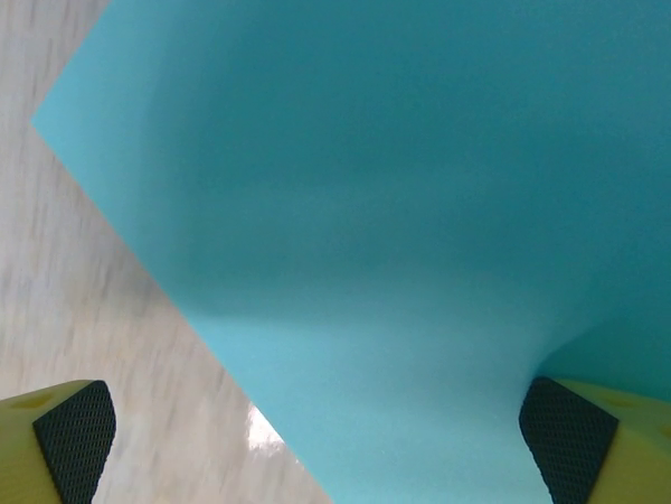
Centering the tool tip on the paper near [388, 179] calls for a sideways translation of 14mm to the right.
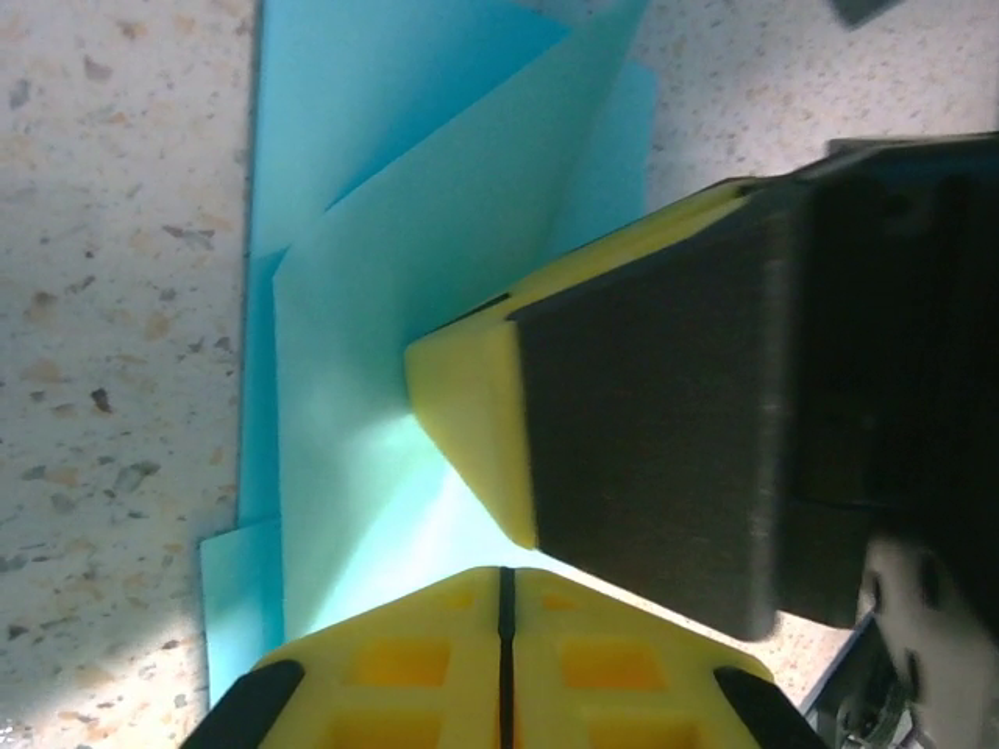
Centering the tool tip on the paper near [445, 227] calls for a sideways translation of 12mm to the left.
